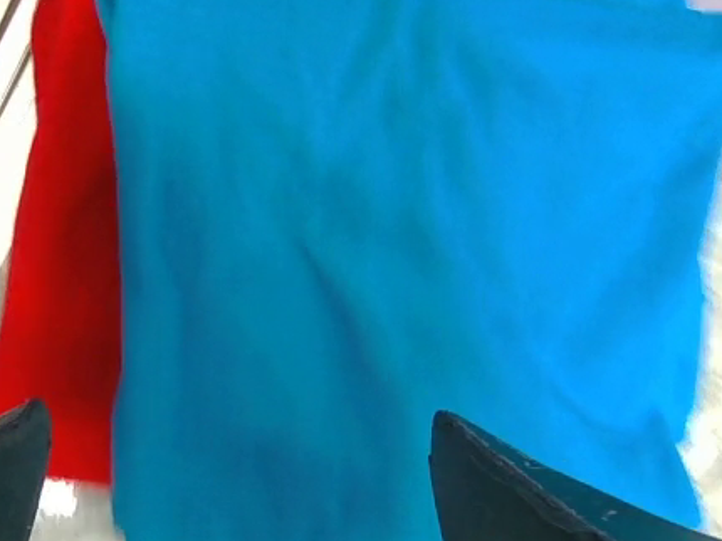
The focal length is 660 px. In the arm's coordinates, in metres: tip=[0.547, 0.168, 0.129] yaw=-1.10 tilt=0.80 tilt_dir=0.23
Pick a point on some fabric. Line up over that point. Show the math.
Fabric: pixel (413, 197)
Where the gripper would land: (198, 376)
Offset right in the picture: about 0.073 m
Offset up in the picture: about 0.059 m
Picture right, in the arm's axes = (cos(yaw), sin(yaw)) = (cos(-1.10), sin(-1.10)) = (0.454, -0.891)
Picture up, in the arm's axes = (-sin(yaw), cos(yaw)) = (0.891, 0.454)
Move = offset right * picture right + offset up * picture up = 0.073 * (0.454, -0.891) + 0.059 * (0.891, 0.454) = (0.086, -0.038) m
Goal = tip + move = (0.547, 0.168) + (0.086, -0.038) = (0.633, 0.130) m
Length of the move = sqrt(0.086^2 + (-0.038)^2) = 0.094 m
Already lined up (within 0.02 m)? 0.094 >= 0.02, so no
